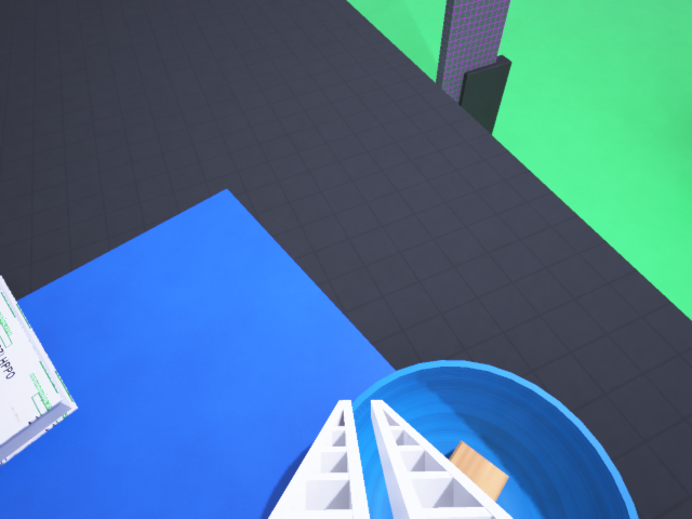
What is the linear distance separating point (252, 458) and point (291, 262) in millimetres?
119

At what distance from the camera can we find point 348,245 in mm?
282

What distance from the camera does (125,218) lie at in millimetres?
307

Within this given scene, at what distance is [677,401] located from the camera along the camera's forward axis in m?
0.21

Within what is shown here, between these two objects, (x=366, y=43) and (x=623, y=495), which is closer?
(x=623, y=495)

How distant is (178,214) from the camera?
12.05 inches

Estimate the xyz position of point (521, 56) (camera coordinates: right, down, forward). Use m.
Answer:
(0.824, -0.951, 1.973)

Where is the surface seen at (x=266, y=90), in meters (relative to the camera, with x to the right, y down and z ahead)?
(-0.075, -0.160, 0.398)

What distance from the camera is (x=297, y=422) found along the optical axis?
0.21 metres

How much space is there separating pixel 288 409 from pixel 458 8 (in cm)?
129.2

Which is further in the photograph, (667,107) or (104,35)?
(667,107)

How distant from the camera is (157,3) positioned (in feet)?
1.73

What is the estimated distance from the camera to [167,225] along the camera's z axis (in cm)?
30.0

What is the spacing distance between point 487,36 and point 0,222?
137.1 centimetres

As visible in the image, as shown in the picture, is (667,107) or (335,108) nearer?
(335,108)

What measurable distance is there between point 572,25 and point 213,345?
256.0 cm

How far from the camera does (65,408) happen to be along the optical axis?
0.721 feet

